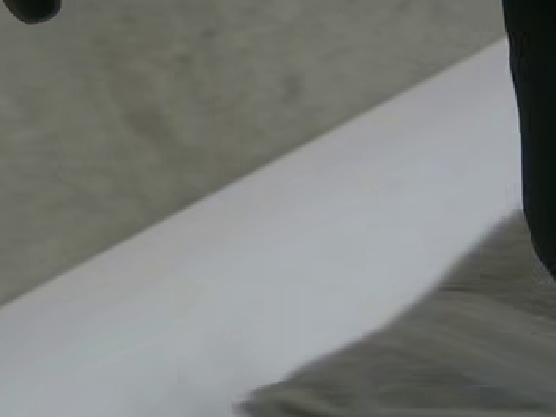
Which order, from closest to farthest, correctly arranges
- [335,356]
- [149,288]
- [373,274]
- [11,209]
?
1. [335,356]
2. [373,274]
3. [149,288]
4. [11,209]

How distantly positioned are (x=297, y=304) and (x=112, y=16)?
1.338ft

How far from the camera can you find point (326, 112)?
77.9cm

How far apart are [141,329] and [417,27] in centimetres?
58.5

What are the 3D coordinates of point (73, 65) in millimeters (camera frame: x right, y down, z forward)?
(-210, -147, 629)

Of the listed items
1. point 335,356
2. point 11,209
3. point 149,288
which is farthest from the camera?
point 11,209

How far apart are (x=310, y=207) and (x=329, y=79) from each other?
0.288 meters

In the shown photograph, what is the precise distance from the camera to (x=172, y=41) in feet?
2.212

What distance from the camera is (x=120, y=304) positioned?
0.505m

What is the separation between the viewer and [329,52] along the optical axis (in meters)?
0.770

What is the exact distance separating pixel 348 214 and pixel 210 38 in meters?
0.311

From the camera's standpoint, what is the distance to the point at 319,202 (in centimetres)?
54.3

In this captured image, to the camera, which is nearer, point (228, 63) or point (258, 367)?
point (258, 367)

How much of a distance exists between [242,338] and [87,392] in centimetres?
10.3

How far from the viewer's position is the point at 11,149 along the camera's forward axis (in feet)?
2.010

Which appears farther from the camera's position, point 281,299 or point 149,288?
point 149,288

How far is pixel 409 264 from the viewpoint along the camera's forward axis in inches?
14.96

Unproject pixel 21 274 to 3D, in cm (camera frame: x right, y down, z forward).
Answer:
(-26.0, 6.6, 63.4)

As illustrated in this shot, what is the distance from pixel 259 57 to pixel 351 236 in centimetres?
34.7

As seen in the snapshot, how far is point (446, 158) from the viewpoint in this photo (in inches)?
20.63

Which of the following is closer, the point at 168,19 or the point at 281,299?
the point at 281,299

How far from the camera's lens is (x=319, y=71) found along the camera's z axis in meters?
0.768

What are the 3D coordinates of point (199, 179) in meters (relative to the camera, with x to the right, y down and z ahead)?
(-0.089, -0.034, 0.711)
